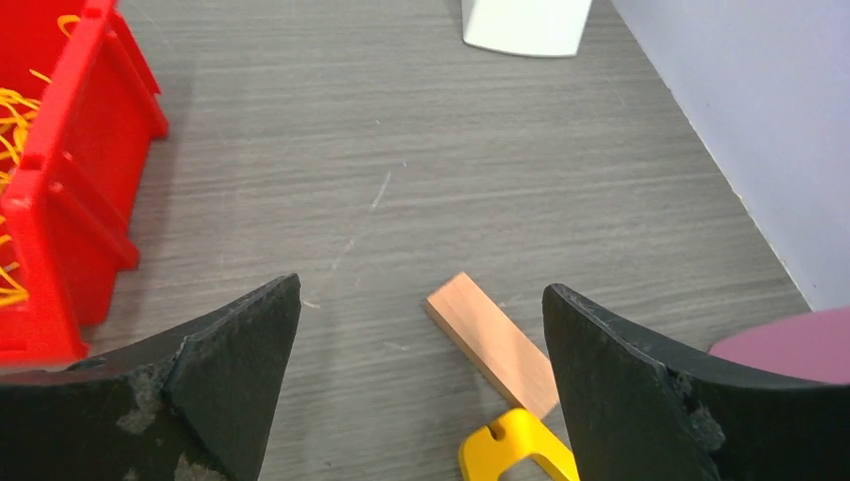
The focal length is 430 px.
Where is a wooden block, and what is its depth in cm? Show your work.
Position in the image: (503, 353)
Edge pixels: (439, 288), (554, 406)
Apparent size = √((554 - 439)² + (406 - 288)²) = 165 px
Actual size ≈ 7.5 cm
Depth = focal length × actual size / apparent size = 430 × 7.5 / 165 = 19.5 cm
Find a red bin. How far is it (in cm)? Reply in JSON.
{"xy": [69, 194], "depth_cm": 16.0}
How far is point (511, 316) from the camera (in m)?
0.226
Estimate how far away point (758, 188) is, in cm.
32.5
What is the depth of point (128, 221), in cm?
22.8
